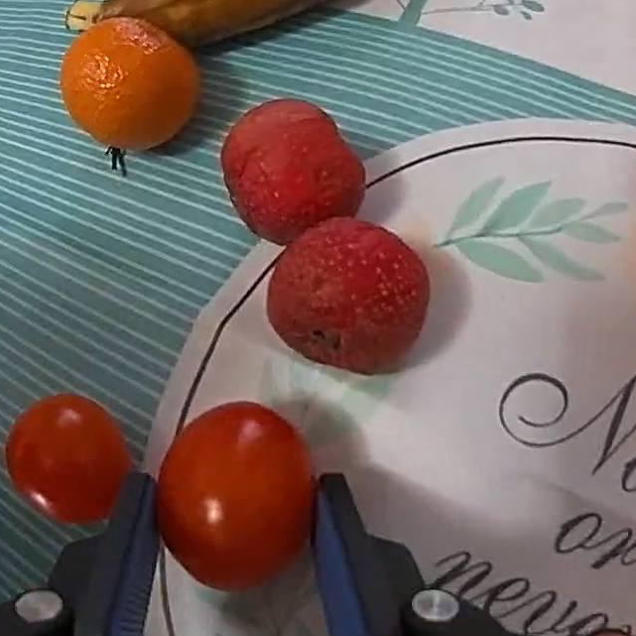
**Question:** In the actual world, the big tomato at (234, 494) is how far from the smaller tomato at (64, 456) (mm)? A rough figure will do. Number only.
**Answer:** 43

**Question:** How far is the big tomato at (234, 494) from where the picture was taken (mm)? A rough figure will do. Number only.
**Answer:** 106

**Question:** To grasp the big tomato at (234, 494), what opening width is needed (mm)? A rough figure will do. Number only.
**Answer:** 30

